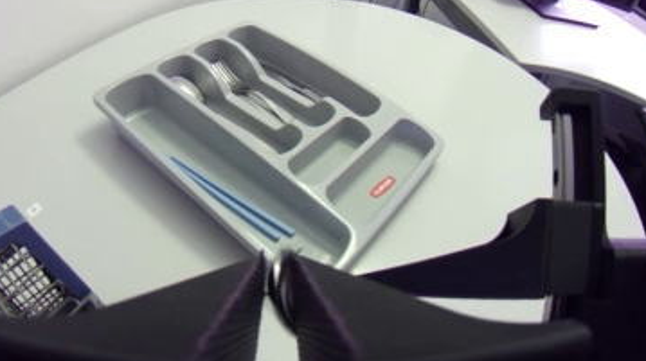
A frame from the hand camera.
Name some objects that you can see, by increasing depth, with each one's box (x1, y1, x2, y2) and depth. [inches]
- blue chopstick: [171, 156, 295, 241], 16.5 in
- gray cutlery tray: [94, 25, 443, 268], 17.6 in
- metal fork: [212, 59, 292, 126], 22.8 in

